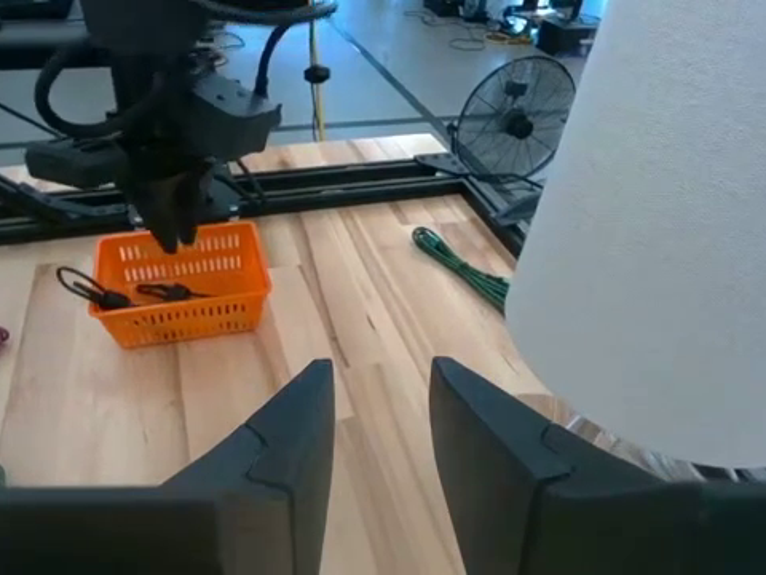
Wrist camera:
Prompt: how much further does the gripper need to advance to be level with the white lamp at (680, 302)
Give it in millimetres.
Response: About 76 mm.

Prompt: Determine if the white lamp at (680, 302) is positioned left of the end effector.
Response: No.

